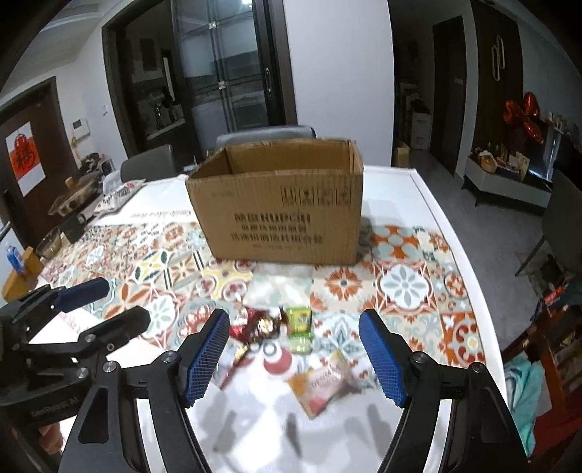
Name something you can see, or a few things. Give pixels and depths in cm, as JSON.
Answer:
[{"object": "patterned cloth", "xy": [404, 280], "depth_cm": 29.8}, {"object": "bench", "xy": [429, 204], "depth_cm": 43.5}]

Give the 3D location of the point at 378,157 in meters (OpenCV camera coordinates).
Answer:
(0.538, -0.595, 1.278)

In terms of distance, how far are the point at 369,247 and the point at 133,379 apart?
1.163ft

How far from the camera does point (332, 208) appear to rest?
26.1 centimetres

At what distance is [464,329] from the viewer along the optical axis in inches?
8.75

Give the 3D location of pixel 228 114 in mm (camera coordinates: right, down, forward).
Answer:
(-465, -962, 1320)

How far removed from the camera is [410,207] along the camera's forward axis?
0.435m

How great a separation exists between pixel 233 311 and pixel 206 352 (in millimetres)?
216

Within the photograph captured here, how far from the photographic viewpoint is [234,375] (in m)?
0.224

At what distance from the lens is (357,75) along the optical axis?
0.945m

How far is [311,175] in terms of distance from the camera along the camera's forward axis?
0.768 ft

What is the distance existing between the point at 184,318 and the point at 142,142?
212.1 centimetres

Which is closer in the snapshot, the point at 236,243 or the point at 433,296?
the point at 433,296

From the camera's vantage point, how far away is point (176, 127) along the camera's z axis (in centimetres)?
203.1

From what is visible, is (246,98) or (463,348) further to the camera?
(246,98)

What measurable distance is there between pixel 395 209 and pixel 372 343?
0.402 metres

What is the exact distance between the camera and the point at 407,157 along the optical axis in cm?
124.4

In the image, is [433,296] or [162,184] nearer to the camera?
[433,296]
